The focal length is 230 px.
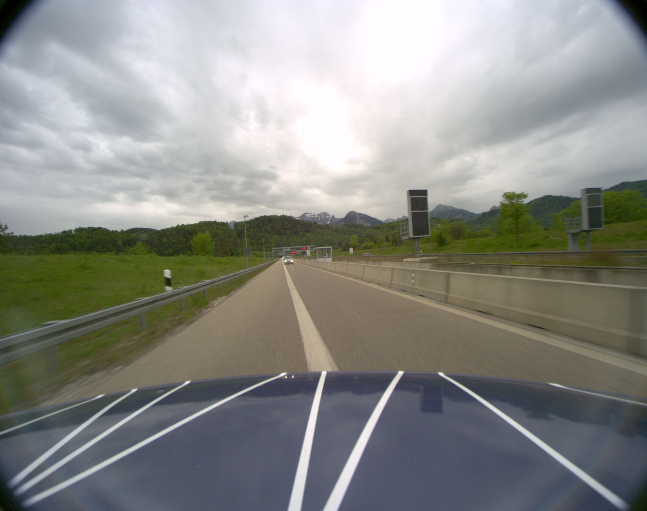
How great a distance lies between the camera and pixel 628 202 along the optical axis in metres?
29.1

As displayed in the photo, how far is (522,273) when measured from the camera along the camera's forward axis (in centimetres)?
818

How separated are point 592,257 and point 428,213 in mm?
8583

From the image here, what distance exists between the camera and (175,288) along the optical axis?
537 inches

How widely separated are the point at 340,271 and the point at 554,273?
12763 mm

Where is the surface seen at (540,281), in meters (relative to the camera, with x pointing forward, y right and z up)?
(7.61, 7.21, -0.80)

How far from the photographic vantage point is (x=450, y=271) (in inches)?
462

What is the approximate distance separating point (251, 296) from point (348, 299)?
14.2 ft

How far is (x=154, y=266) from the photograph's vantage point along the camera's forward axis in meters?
19.0

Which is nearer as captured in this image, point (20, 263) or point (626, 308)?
point (626, 308)

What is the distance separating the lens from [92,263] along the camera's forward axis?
1500 centimetres

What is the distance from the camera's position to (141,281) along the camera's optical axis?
13669mm

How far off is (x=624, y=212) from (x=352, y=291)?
136 feet

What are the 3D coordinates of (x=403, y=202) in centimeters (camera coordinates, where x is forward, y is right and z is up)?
(1542, 535, 375)

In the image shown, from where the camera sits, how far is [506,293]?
4813mm

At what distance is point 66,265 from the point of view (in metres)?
13.2

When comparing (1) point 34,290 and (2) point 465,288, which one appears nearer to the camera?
(2) point 465,288

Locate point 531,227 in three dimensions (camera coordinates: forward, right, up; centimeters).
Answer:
(3437, 3124, 467)

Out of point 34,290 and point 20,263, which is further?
point 20,263

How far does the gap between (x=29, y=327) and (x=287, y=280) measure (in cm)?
1103

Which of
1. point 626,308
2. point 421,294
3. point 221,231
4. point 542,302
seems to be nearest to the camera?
point 626,308

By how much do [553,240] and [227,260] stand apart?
46.6 metres

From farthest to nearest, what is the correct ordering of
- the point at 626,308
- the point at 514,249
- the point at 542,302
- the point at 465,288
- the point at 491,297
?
1. the point at 514,249
2. the point at 465,288
3. the point at 491,297
4. the point at 542,302
5. the point at 626,308
